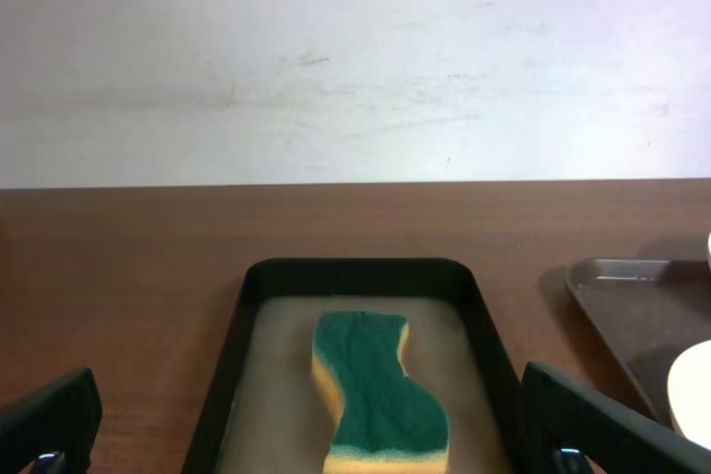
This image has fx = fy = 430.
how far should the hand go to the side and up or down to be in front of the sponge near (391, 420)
4.7 centimetres right, 13.0 centimetres down

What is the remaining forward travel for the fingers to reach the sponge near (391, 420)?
roughly 10.4 centimetres

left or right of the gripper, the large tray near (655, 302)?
right

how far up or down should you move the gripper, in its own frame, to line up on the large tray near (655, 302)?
13.9 centimetres down

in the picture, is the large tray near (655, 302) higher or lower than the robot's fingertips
higher

